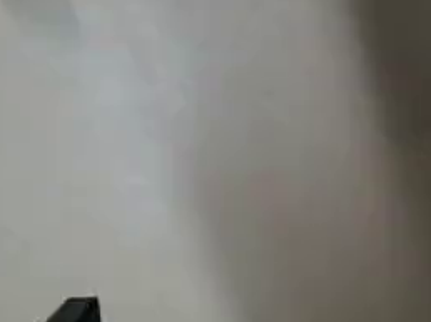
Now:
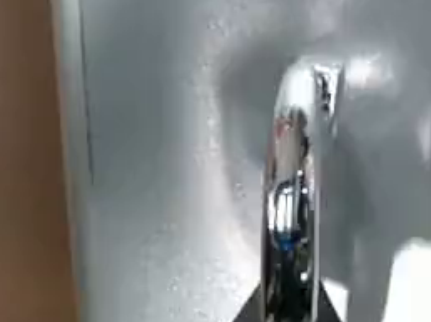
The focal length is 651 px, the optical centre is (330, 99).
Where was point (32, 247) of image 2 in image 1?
out of view
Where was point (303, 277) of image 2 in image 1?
moved
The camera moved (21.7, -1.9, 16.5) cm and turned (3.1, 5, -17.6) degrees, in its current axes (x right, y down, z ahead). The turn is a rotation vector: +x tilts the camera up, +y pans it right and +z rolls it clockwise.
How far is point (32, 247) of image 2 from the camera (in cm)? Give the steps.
Same point in image 1: out of view, so can't triangulate
Estimated depth ≈ 36.2 cm
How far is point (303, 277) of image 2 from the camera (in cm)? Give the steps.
Same point in image 1: it moved, so can't triangulate
Estimated depth ≈ 13.0 cm
